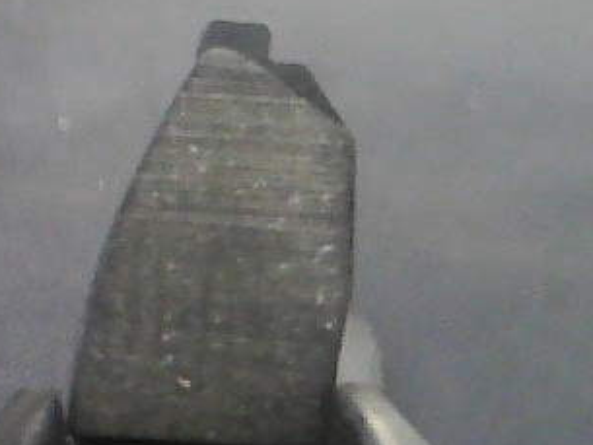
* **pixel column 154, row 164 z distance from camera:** 5.2 inches
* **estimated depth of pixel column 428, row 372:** 18.1 inches
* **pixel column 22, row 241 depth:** 19.4 inches
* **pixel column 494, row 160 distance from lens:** 24.1 inches
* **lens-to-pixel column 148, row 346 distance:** 4.9 inches
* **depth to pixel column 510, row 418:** 17.5 inches
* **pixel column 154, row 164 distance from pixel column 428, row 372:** 13.6 inches
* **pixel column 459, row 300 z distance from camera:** 19.8 inches
